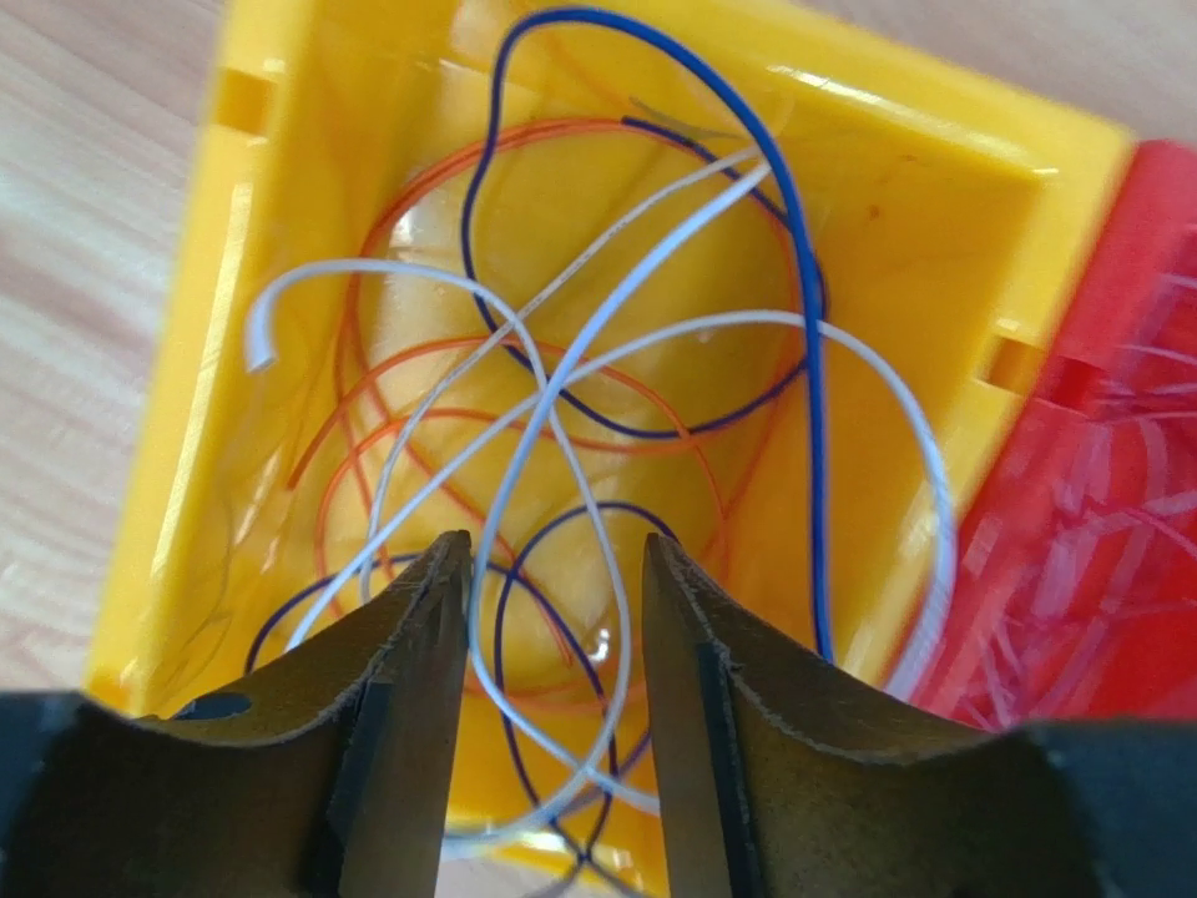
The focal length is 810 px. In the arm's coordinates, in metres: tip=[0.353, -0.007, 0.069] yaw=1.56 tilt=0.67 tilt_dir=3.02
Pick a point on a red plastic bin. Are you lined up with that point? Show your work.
Red plastic bin: pixel (1150, 600)
Spot straight below the gripper: (539, 491)
Offset right in the picture ≈ 0.153 m
Offset up in the picture ≈ -0.027 m
Picture right, in the arm's axes = (cos(yaw), sin(yaw)) = (cos(1.56), sin(1.56)) = (0.011, 1.000)
Picture up, in the arm's axes = (-sin(yaw), cos(yaw)) = (-1.000, 0.011)
Move = offset right · picture right + offset up · picture up = 0.153 · (0.011, 1.000) + (-0.027) · (-1.000, 0.011) = (0.029, 0.153) m
New position = tip + move = (0.353, -0.007) + (0.029, 0.153) = (0.382, 0.146) m
Distance to move = √(0.029² + 0.153²) = 0.156 m
Lined up (within 0.02 m)? 0.156 ≥ 0.02, so no
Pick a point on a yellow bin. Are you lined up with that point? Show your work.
Yellow bin: pixel (955, 172)
Spot straight below the gripper: (539, 491)
Offset right in the picture ≈ 0.056 m
Offset up in the picture ≈ 0.066 m
Picture right, in the arm's axes = (cos(yaw), sin(yaw)) = (cos(1.56), sin(1.56)) = (0.011, 1.000)
Picture up, in the arm's axes = (-sin(yaw), cos(yaw)) = (-1.000, 0.011)
Move = offset right · picture right + offset up · picture up = 0.056 · (0.011, 1.000) + 0.066 · (-1.000, 0.011) = (-0.065, 0.057) m
New position = tip + move = (0.353, -0.007) + (-0.065, 0.057) = (0.288, 0.050) m
Distance to move = √((-0.065)² + 0.057²) = 0.086 m
Lined up (within 0.02 m)? 0.086 ≥ 0.02, so no
